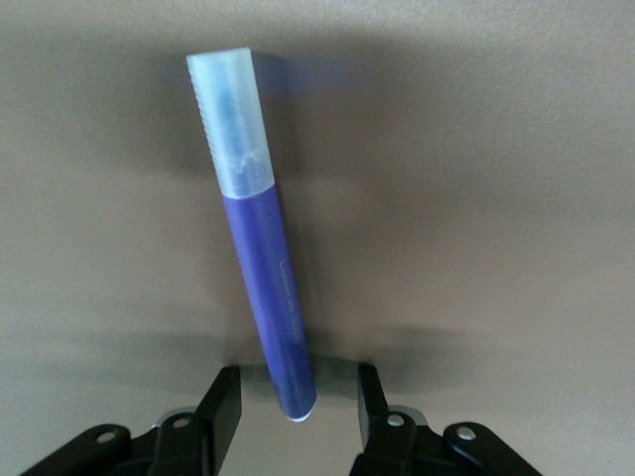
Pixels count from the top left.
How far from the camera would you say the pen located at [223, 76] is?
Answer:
79 mm
